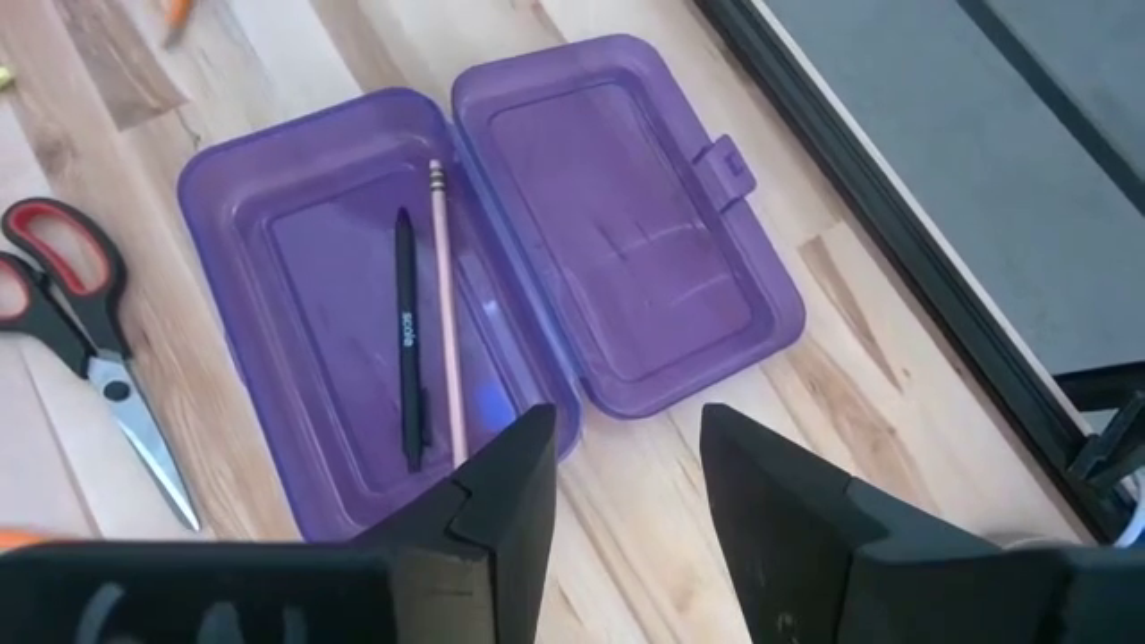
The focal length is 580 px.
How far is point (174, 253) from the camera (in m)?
0.314
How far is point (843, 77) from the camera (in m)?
1.434
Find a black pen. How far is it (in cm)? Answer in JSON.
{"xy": [415, 437], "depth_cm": 29.4}
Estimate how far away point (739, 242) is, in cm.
34.6
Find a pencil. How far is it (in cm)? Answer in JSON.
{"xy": [458, 440], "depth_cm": 29.7}
